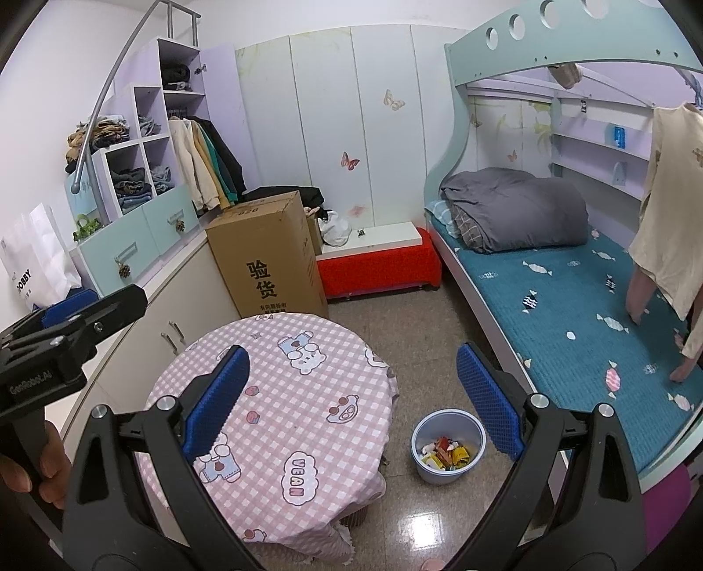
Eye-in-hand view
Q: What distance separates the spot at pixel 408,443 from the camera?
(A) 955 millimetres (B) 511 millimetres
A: A
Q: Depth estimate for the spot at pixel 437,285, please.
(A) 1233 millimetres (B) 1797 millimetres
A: B
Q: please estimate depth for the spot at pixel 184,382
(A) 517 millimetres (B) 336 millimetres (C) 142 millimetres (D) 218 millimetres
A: A
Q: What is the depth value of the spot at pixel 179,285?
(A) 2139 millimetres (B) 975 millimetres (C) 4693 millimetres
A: B
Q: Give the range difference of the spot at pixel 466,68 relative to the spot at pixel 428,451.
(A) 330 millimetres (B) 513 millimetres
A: A
